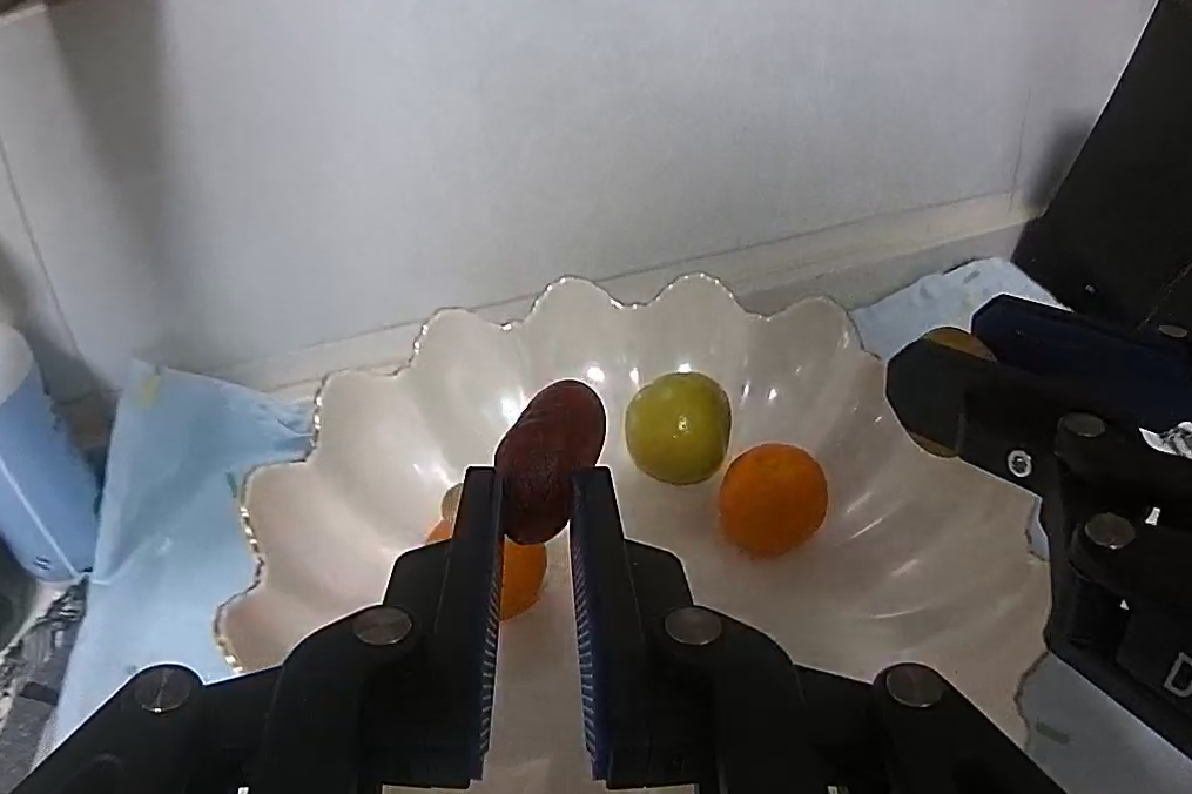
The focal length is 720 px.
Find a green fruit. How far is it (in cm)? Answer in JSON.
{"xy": [677, 425], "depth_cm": 29.5}
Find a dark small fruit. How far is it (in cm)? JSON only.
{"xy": [553, 441], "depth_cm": 12.5}
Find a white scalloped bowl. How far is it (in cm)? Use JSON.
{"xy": [918, 569], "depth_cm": 23.5}
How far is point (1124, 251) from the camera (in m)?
0.34
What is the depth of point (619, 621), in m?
0.08
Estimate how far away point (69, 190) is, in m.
0.27
